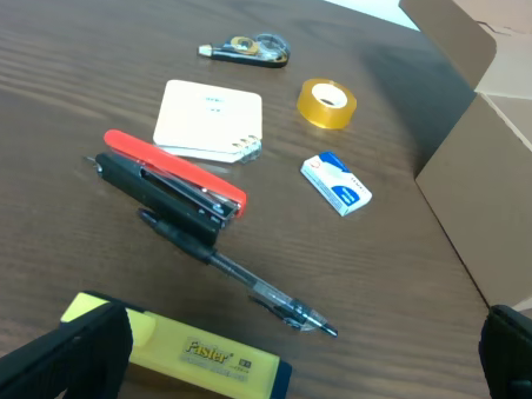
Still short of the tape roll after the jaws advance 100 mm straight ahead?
yep
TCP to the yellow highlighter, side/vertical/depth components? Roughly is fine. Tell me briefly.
56 mm left, 86 mm down and 62 mm forward.
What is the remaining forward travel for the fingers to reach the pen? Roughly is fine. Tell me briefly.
Roughly 113 mm.
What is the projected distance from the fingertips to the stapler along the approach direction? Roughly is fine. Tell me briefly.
147 mm more.
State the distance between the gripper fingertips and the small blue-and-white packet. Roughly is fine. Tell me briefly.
207 mm, roughly.
